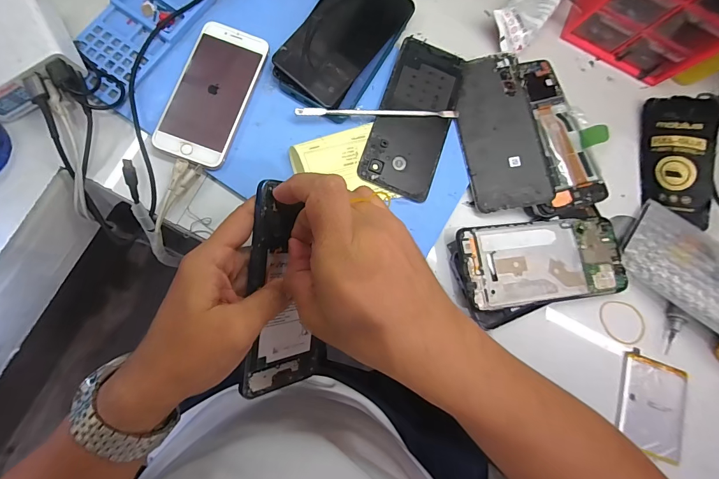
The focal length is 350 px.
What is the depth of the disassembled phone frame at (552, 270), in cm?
33.2
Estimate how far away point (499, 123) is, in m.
0.343
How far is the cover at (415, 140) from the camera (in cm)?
34.9
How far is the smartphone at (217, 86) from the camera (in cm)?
33.1
